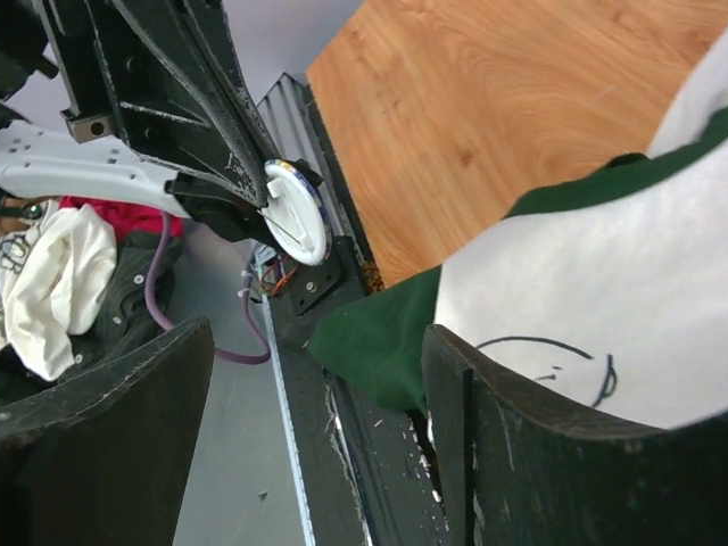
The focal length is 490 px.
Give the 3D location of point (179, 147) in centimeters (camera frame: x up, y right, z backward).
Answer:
(5.5, -8.2, -20.9)

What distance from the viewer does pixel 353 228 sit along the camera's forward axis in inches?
19.00

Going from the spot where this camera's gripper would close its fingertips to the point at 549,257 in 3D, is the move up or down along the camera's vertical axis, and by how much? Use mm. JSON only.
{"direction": "up", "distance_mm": 25}

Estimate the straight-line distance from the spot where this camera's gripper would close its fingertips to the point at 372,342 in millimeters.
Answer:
216

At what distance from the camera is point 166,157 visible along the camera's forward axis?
0.207 meters

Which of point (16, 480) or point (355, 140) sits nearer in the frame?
point (16, 480)

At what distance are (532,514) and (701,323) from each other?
22.3 centimetres

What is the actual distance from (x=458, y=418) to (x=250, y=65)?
0.702 metres

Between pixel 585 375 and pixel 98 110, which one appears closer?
pixel 98 110

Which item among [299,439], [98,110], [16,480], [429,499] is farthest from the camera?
[299,439]

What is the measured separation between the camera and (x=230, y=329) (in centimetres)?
56.4

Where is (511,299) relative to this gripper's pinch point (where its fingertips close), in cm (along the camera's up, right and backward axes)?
(0.3, 9.2, -11.4)

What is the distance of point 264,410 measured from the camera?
471 millimetres

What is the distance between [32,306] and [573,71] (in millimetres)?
691

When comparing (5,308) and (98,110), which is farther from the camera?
(5,308)

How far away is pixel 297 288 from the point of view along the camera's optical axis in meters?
0.494

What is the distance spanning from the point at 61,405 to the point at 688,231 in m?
0.257

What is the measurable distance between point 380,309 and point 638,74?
23.4 cm

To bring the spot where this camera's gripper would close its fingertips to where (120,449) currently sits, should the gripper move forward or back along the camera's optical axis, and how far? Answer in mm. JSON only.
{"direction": "back", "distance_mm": 65}

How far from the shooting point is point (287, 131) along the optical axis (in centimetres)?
64.7

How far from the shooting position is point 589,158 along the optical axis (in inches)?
13.07

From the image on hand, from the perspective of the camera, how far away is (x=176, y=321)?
0.664m

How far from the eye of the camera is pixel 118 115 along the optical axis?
202 millimetres

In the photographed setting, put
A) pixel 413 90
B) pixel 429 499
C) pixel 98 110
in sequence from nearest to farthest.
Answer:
1. pixel 98 110
2. pixel 429 499
3. pixel 413 90

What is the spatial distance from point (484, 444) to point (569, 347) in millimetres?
187

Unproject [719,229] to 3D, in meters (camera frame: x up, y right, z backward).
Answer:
(0.020, 0.162, -0.231)

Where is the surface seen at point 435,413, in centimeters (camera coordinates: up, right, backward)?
(-3.5, 1.8, -12.5)
